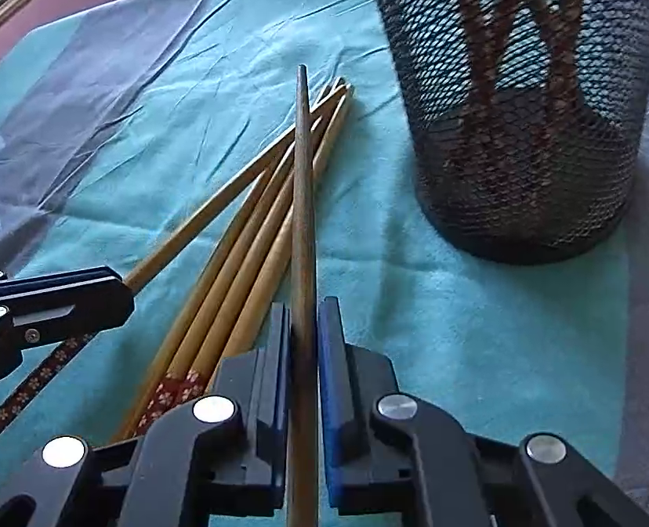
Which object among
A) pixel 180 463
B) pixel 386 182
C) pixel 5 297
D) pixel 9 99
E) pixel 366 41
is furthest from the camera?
pixel 9 99

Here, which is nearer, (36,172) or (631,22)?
(631,22)

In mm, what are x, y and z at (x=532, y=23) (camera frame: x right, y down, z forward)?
(41, -44, 77)

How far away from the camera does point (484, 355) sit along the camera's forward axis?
129mm

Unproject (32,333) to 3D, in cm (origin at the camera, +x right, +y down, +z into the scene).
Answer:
(-8.8, 2.4, 12.7)

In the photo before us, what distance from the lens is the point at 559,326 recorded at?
12.6cm

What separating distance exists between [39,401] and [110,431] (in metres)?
0.04

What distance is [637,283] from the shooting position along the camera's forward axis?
123 millimetres

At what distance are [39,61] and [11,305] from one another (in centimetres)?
35.5

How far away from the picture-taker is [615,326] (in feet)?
0.39

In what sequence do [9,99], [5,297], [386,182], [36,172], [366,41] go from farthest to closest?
[9,99]
[36,172]
[366,41]
[386,182]
[5,297]

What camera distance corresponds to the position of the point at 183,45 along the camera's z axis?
28.3 centimetres

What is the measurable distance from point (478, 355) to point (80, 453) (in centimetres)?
10.3

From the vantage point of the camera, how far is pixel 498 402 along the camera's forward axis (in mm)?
120

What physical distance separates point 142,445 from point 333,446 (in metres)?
0.03

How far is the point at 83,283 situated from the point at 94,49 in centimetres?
27.6

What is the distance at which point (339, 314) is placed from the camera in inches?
4.54

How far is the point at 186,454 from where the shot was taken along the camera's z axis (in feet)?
0.23

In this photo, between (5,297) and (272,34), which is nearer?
(5,297)

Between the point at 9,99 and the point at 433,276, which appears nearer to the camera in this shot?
the point at 433,276

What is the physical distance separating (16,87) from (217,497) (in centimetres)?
43.3

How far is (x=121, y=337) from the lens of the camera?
0.552 ft

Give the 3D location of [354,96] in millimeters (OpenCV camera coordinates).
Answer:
(14, -74, 205)
